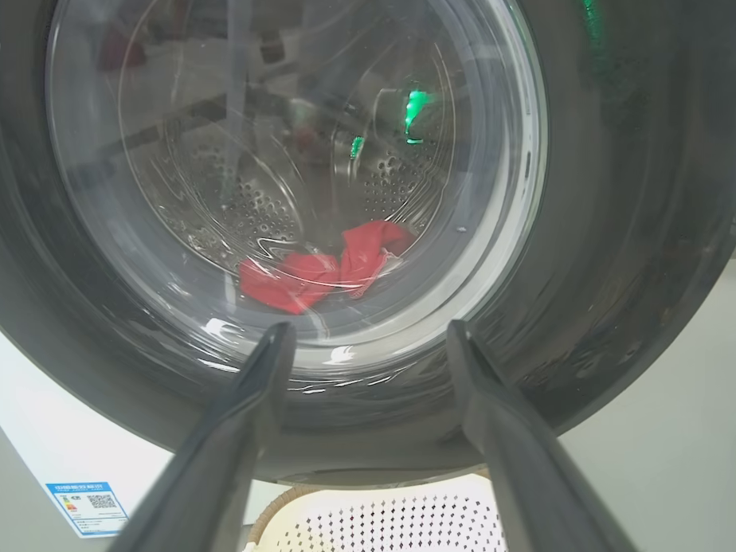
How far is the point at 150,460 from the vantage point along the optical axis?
1.269 ft

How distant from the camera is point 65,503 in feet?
1.340

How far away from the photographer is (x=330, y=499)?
15.97 inches

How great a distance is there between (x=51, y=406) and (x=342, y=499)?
29.3cm

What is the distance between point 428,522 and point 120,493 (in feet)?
1.116

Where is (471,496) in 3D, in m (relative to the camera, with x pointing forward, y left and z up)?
(0.425, -0.114, -0.243)

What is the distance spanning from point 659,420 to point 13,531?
0.958m

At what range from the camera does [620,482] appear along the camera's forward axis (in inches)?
21.43

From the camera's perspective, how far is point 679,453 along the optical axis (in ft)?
1.923

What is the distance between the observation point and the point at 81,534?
44.2 cm

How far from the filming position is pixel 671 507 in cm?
51.1

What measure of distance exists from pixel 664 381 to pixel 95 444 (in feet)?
2.947

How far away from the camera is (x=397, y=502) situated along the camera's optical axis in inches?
16.85

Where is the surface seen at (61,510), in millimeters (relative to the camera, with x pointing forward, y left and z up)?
(415, 338, -260)

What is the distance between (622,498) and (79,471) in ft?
2.194

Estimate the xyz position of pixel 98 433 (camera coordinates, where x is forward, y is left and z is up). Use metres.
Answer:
(0.363, 0.256, -0.150)

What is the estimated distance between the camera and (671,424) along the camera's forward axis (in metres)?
0.636
